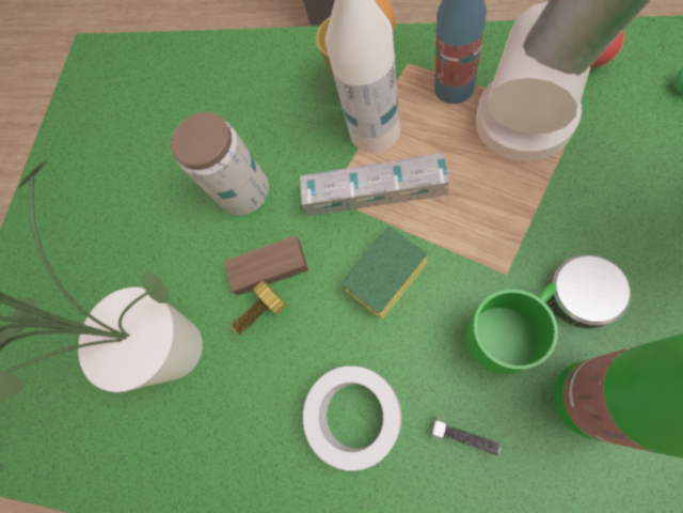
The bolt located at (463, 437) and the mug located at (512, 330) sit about 14.2 cm from each other.
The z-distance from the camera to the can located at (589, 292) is 51.5 cm.
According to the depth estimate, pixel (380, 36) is 47.5 cm from the camera.
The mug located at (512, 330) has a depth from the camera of 54.5 cm.
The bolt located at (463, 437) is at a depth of 50.4 cm.
